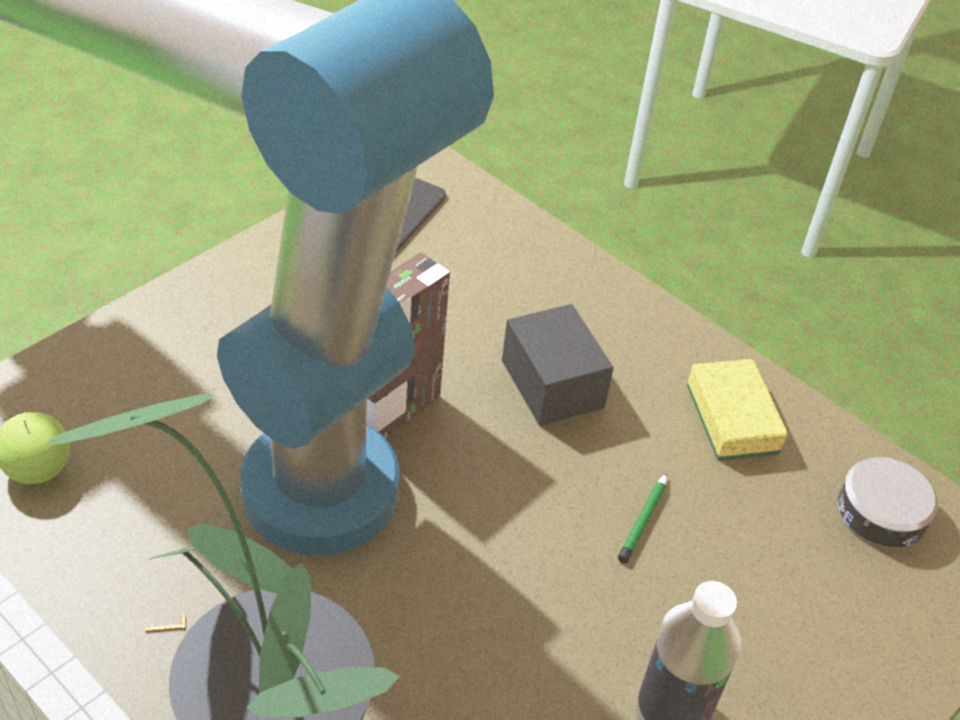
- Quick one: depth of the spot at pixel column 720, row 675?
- 92.2 cm
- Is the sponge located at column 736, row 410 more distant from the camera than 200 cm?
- no
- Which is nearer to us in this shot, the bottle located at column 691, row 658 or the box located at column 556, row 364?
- the bottle
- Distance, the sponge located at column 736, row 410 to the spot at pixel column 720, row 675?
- 35.0 cm
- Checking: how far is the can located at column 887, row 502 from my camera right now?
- 114.3 cm
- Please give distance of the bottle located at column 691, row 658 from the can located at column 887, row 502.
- 32.9 cm
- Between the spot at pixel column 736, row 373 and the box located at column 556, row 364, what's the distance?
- 18.9 cm
